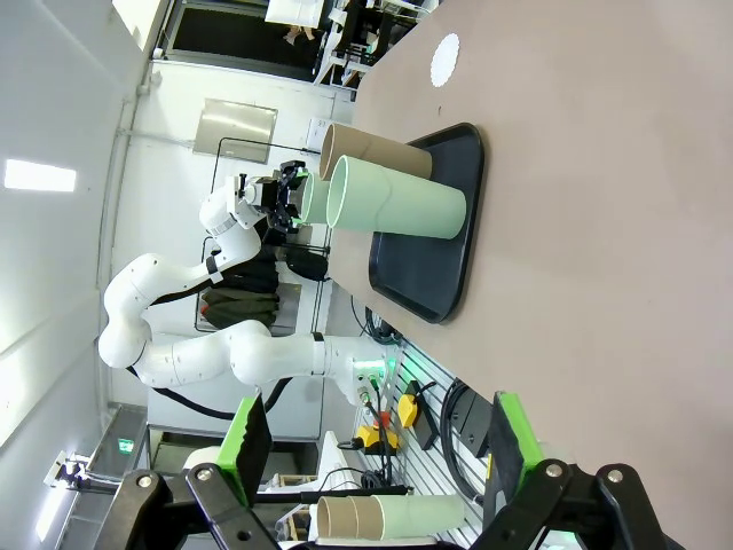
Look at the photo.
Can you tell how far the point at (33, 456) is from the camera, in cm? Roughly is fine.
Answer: 214 centimetres.
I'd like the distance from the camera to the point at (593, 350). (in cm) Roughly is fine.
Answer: 29 centimetres.
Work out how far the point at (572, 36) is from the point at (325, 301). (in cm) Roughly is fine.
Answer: 443 centimetres.
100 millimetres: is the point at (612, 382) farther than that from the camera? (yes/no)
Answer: Yes.
